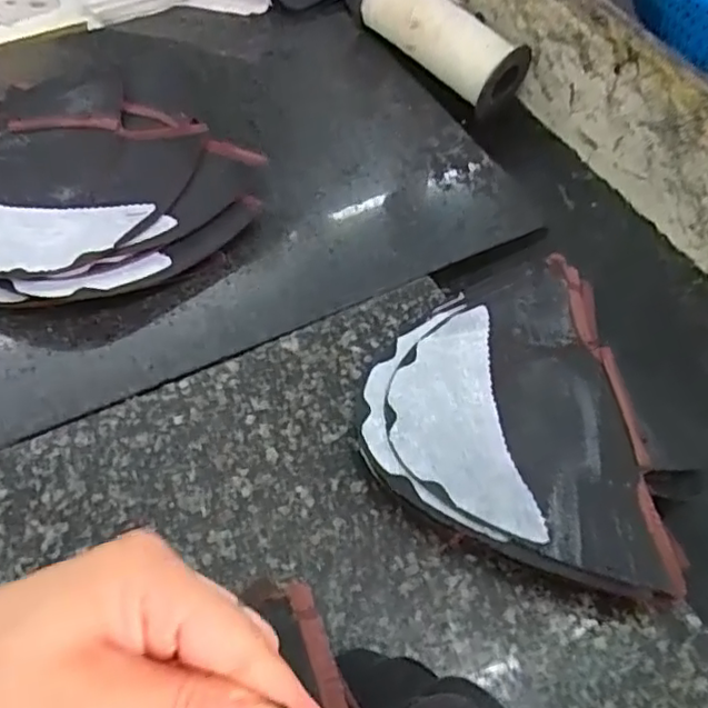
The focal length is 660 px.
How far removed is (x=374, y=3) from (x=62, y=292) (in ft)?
1.178

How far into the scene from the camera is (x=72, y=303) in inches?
15.45

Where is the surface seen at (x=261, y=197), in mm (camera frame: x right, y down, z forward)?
(-60, -101, 433)

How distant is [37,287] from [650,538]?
0.349 meters

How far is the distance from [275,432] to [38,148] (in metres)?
0.256

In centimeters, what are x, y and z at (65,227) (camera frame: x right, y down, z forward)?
(-17.5, -7.6, 39.7)

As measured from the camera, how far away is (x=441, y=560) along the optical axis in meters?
0.324

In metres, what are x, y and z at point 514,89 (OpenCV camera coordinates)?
(0.129, -0.214, 0.556)

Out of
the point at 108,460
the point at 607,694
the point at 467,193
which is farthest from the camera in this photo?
the point at 467,193

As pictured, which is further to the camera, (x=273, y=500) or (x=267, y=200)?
(x=267, y=200)

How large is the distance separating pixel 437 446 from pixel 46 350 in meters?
0.234

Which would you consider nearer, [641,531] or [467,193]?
[641,531]

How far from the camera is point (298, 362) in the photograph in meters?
0.384

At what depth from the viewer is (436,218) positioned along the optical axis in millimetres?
462

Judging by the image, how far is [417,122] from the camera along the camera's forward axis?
20.30 inches

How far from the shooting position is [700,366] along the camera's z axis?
40.6 centimetres

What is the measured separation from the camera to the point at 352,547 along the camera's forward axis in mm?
324

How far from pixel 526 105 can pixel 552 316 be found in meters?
0.255

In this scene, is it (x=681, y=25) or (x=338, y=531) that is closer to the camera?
(x=338, y=531)

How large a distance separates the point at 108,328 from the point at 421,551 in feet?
0.730

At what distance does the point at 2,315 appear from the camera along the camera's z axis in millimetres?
394

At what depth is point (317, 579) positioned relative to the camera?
31.4 centimetres

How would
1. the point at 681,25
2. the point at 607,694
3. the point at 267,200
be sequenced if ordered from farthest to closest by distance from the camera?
the point at 681,25, the point at 267,200, the point at 607,694
